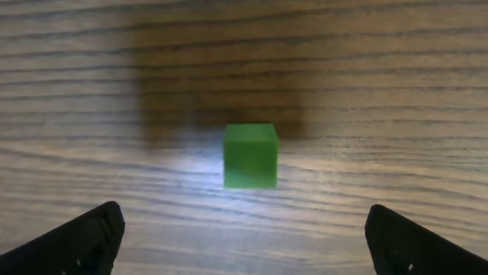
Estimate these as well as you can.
Q: would 0.5 inches of forward travel leave the gripper short of the green cube
Format: JSON
A: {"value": true}
Q: camera image wise should i go up or down to be aiming at the green cube
Format: JSON
A: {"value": "up"}
